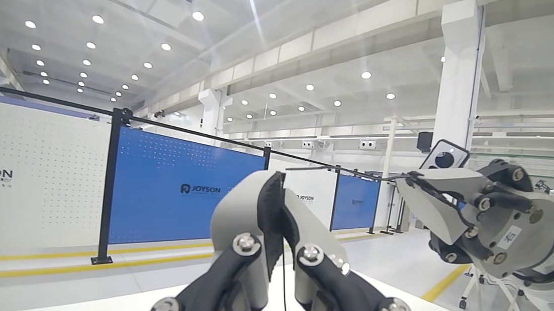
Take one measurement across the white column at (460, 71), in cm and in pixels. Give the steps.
True size ≈ 46.5 cm
Endpoints: (442, 71), (479, 73)
Apparent size = √((479 - 442)² + (73 - 71)²) = 37 px
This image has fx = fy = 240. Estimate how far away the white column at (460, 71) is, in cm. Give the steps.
Distance from the camera = focal length × true size / apparent size = 240 × 46.5 / 37 = 301.6 cm
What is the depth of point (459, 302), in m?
2.156
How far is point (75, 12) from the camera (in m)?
4.518
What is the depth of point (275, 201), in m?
0.127
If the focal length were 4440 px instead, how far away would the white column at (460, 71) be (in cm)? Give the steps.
Distance from the camera = focal length × true size / apparent size = 4440 × 46.5 / 37 = 5580.0 cm
